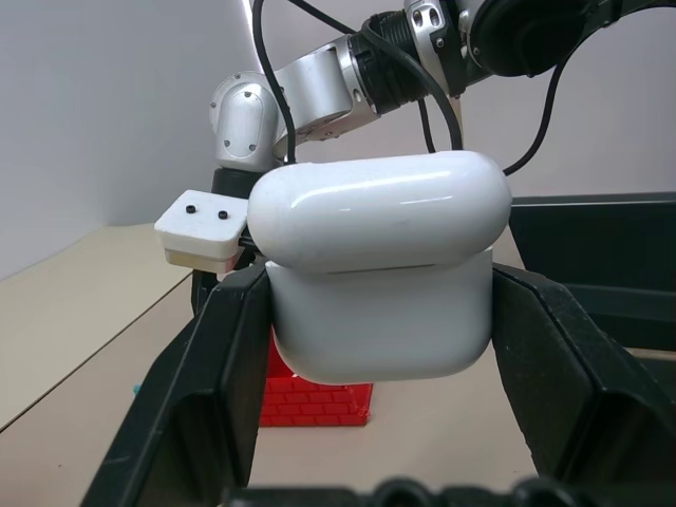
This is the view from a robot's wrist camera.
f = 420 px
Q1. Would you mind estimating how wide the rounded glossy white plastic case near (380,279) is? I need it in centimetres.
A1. About 4.8 centimeters

